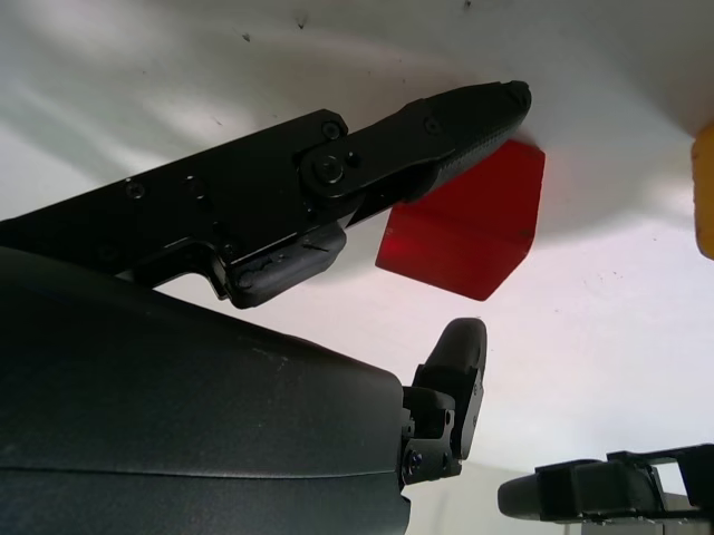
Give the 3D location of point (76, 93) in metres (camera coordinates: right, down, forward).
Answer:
(-0.151, -0.091, 0.226)

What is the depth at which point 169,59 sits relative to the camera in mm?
186

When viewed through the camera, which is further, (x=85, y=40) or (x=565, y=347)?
(x=565, y=347)

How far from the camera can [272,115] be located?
0.19m

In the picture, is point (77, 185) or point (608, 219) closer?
point (608, 219)

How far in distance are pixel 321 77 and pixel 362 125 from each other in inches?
0.99

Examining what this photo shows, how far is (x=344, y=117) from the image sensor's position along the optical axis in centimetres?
18.2

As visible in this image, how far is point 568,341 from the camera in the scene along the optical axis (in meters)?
0.27

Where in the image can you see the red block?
(463, 229)

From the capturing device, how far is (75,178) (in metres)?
0.31

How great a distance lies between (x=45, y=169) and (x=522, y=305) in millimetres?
337

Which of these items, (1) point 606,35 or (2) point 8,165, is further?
(2) point 8,165

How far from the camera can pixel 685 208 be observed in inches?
6.41

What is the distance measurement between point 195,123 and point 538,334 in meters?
0.23

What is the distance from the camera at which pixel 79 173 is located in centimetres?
29.7

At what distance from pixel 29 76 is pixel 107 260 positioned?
226mm

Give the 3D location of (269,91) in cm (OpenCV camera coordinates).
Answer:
(-4.1, -7.4, 18.3)

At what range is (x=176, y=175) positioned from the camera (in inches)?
3.10
